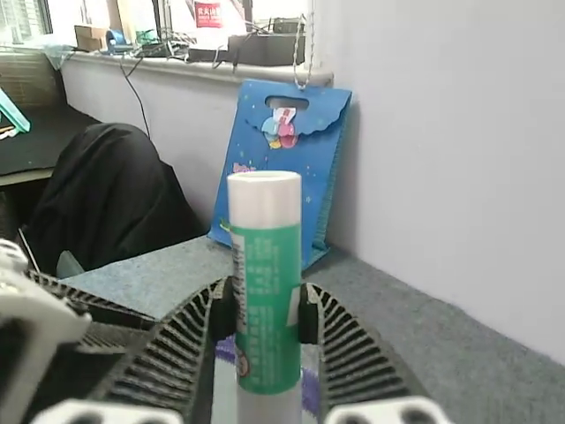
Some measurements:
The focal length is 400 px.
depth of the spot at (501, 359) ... 407 mm
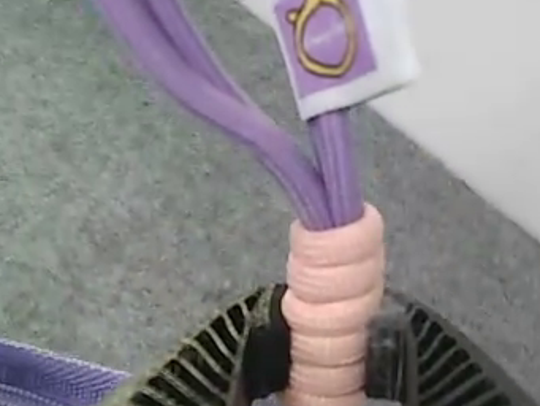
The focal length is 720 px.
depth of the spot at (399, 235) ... 455 mm
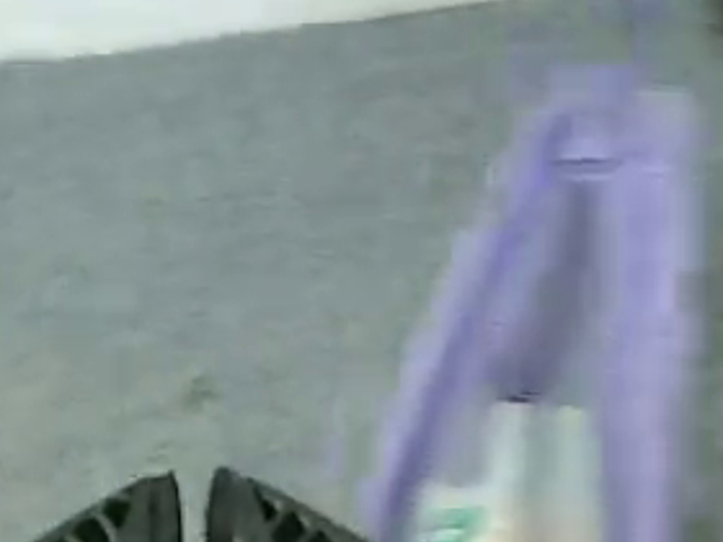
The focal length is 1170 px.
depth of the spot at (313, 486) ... 397 mm
